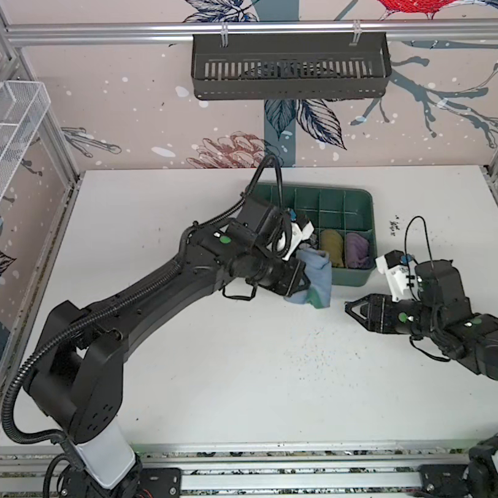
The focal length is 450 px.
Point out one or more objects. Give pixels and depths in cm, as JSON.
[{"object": "black hanging wire basket", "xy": [249, 65], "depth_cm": 107.5}]
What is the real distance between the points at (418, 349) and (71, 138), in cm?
97.7
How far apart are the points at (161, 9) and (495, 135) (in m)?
0.902
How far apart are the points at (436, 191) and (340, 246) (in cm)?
37.9
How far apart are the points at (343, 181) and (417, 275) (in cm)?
54.4
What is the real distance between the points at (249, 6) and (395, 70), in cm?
36.8
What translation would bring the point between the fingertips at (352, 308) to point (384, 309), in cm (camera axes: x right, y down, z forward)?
3.2, -2.2, -10.2
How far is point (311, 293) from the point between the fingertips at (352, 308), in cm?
11.0
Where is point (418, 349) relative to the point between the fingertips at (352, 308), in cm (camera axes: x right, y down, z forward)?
8.8, 4.4, -10.9
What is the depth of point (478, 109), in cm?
112.6
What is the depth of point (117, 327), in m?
0.470
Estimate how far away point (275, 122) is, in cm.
115.8
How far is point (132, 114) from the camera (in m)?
1.124
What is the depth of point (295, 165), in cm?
125.1
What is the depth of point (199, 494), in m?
0.754
